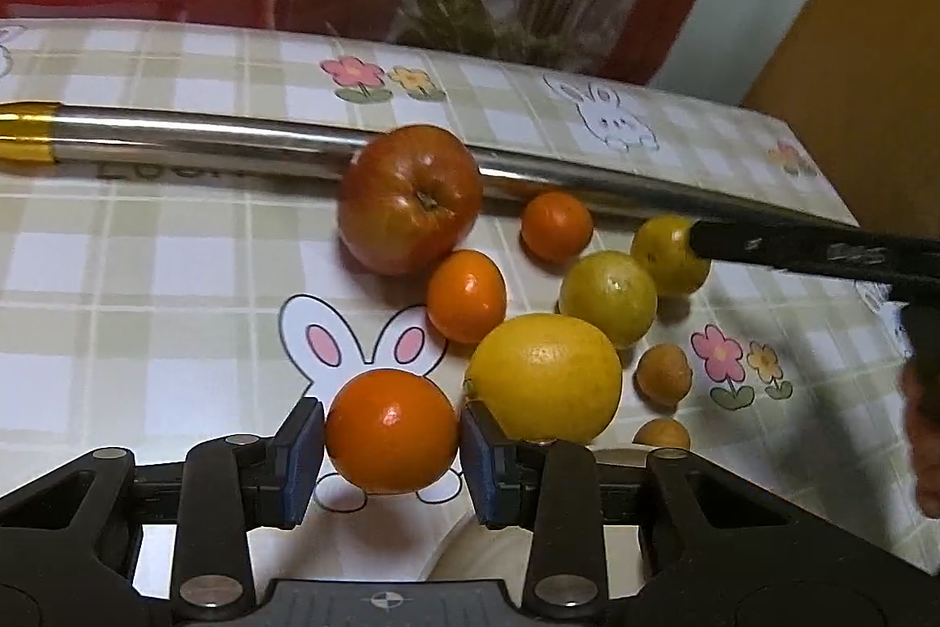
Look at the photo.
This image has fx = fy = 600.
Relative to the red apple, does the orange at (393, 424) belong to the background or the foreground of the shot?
The foreground

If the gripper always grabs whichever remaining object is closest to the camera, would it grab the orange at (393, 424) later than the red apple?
No

